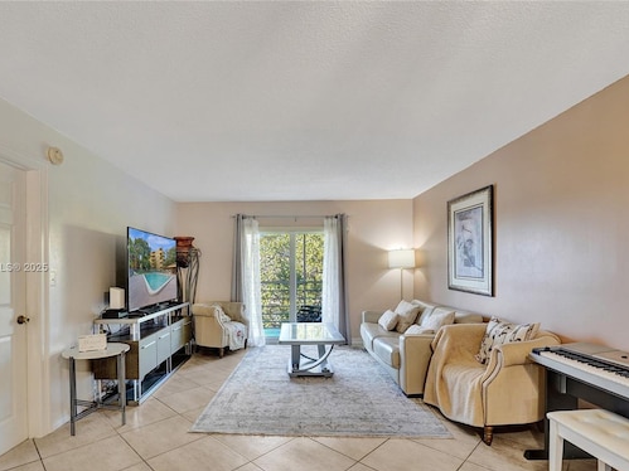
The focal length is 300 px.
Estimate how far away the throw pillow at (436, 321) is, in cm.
328.3
